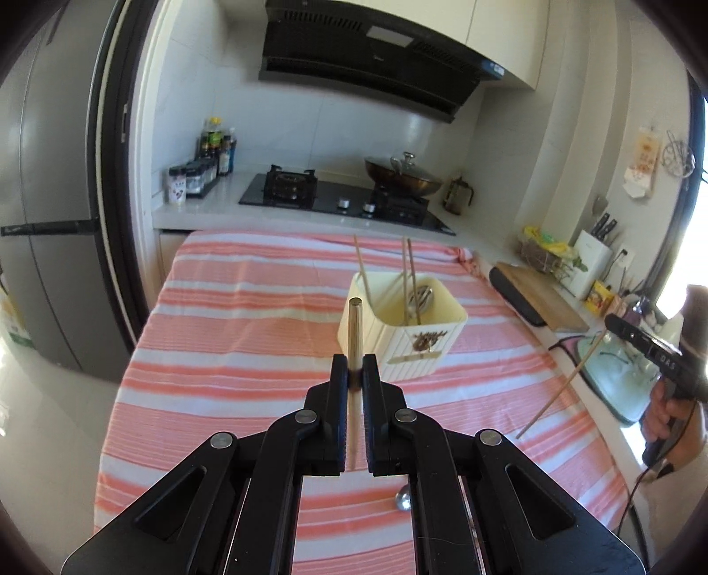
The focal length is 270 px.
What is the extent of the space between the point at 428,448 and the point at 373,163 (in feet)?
3.220

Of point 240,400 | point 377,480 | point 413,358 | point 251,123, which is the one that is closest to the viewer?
point 377,480

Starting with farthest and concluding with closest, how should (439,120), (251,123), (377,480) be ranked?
(439,120) > (251,123) > (377,480)

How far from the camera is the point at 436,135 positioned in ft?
3.742

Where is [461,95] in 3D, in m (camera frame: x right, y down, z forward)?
(0.474, -0.854, 0.884)

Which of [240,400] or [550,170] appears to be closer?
[240,400]

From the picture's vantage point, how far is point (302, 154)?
110.3cm

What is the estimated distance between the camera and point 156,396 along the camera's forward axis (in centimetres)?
27.9

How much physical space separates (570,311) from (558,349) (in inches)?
8.41

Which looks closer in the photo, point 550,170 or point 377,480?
point 377,480

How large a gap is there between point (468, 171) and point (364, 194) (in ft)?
1.932

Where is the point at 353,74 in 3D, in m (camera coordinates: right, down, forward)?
(0.006, -0.865, 0.832)

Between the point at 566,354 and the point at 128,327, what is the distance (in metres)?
1.288

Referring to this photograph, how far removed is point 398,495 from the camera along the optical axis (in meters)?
0.250

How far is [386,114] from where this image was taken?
1.056m

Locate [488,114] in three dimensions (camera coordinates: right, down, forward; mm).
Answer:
(675, -880, 1010)

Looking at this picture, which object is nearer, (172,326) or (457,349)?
(172,326)

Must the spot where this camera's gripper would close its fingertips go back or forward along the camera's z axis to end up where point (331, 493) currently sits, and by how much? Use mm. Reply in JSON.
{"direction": "forward", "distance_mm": 118}

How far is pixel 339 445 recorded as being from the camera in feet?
0.229

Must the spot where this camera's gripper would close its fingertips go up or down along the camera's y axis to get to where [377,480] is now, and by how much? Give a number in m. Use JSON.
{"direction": "down", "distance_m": 0.192}

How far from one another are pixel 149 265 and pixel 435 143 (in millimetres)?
1312

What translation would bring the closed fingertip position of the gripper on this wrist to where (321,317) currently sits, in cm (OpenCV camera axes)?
(-5.6, 1.1, 36.3)

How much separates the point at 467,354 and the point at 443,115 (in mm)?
1075

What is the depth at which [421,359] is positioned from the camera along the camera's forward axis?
1.292ft

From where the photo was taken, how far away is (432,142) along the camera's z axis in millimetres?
1165

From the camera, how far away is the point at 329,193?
39.41 inches

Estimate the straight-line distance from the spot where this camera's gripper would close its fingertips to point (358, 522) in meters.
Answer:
0.239
